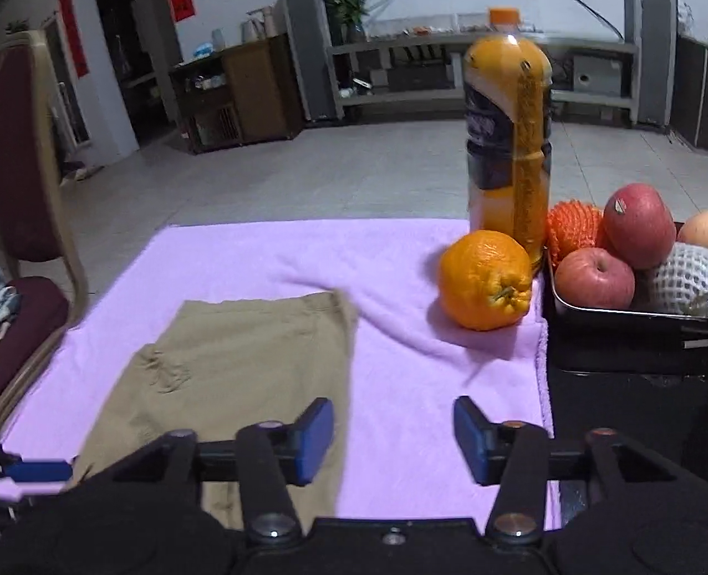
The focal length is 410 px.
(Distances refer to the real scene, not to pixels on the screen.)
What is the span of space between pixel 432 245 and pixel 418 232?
1.30 inches

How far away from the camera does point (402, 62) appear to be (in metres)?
2.008

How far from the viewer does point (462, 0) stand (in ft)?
5.703

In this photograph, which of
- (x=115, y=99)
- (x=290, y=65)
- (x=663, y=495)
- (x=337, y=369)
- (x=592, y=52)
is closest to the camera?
(x=663, y=495)

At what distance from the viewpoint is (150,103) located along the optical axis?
3639 millimetres

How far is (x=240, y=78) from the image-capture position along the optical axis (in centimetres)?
212.2

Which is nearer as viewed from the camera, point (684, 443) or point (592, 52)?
point (684, 443)

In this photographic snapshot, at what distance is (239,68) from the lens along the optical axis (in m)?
2.079

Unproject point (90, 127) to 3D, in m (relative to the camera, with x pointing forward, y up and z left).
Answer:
(3.077, 1.503, 2.489)

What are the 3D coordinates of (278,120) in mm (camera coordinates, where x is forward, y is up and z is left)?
(2261, 980, 460)

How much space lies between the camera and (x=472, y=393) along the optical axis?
0.972 feet

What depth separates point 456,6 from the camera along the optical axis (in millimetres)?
1772

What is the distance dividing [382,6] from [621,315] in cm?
226.0

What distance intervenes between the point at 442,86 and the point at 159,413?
1997 mm

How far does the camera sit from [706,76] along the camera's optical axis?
118.3 centimetres

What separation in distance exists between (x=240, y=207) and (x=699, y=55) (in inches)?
92.46

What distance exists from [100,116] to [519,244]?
3938 millimetres

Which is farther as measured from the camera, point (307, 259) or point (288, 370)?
point (307, 259)

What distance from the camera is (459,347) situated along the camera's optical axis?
13.01 inches

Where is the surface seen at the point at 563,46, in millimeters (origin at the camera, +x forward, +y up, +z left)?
(1682, 1282, -1046)

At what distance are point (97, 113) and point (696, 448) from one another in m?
4.154

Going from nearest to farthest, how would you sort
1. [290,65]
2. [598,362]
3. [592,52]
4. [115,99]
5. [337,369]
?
[598,362] < [337,369] < [592,52] < [290,65] < [115,99]

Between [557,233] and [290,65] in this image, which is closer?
[557,233]
